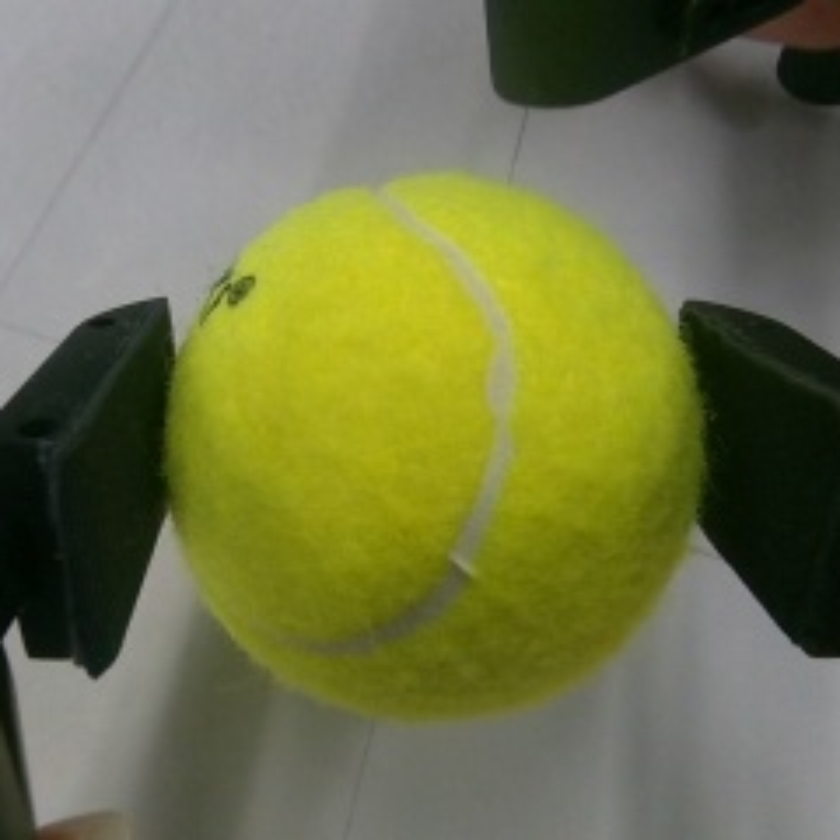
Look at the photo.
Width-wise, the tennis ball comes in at 6.4cm.
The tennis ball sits 7.8cm from the camera.
